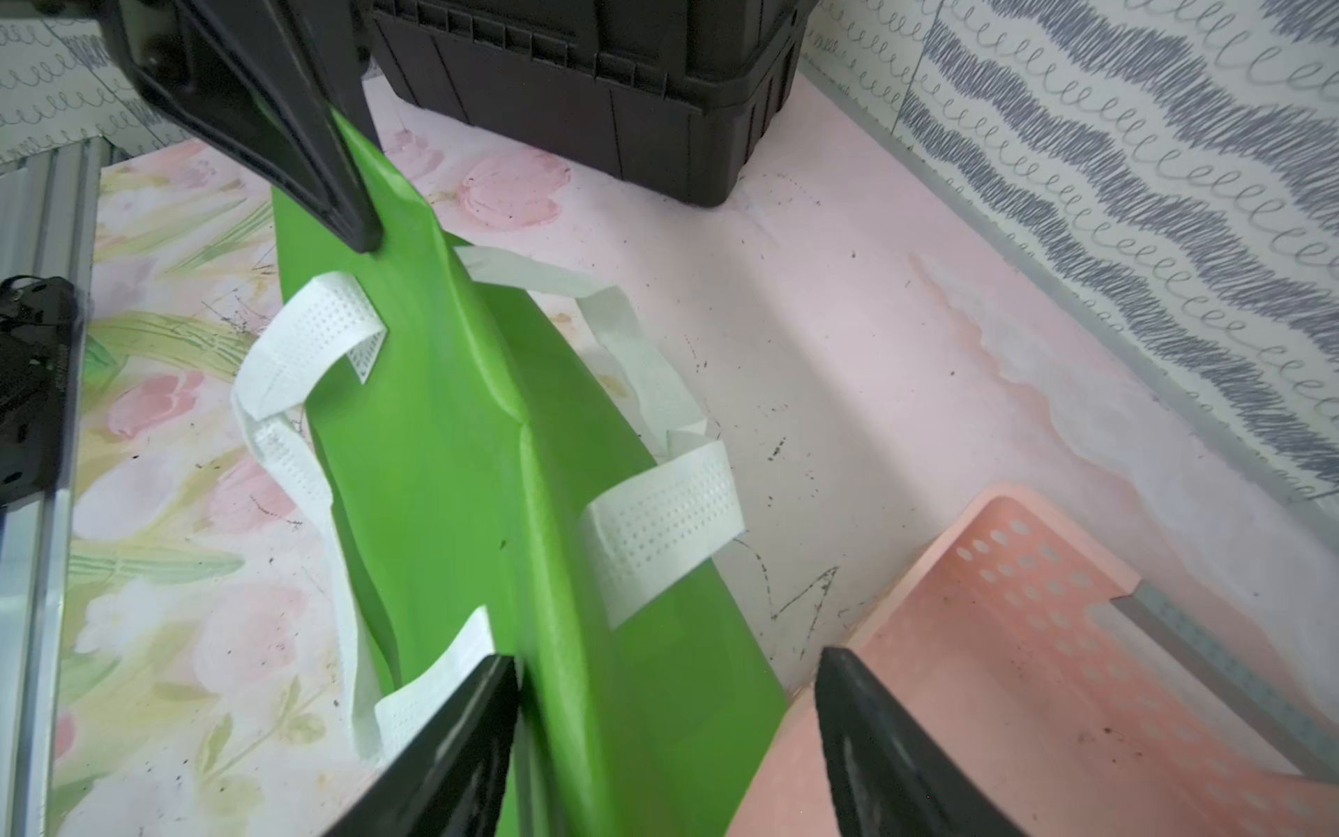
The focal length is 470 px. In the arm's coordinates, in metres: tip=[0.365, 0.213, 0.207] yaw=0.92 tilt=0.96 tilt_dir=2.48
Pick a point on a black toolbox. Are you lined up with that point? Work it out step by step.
Black toolbox: at (648, 88)
Spot straight below the gripper: (659, 679)
Offset right in the image ≈ -0.012 m
Offset up in the image ≈ 0.348 m
Image right, in the arm's axes = (cos(yaw), sin(yaw)) = (cos(0.92), sin(0.92)) = (0.606, 0.796)
Image up, in the arm's axes = (-sin(yaw), cos(yaw)) = (-0.796, 0.606)
Move = offset right × image right + offset up × image up = -0.012 × (0.606, 0.796) + 0.348 × (-0.796, 0.606) = (-0.284, 0.201) m
New position = tip + move = (0.365, 0.213) + (-0.284, 0.201) = (0.081, 0.414) m
Distance to move = √((-0.284)² + 0.201²) = 0.348 m
Lined up (within 0.02 m)? 0.348 ≥ 0.02, so no
